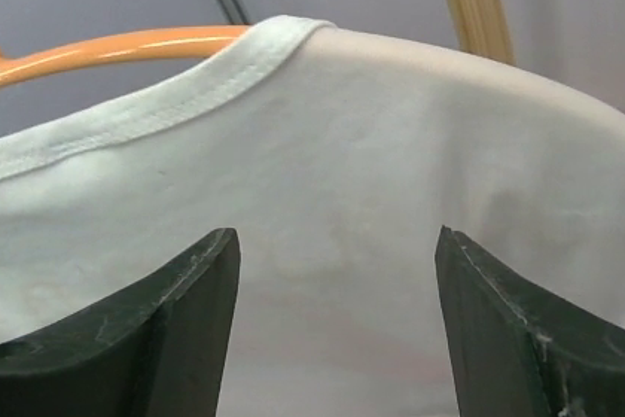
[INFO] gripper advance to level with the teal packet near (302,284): not found
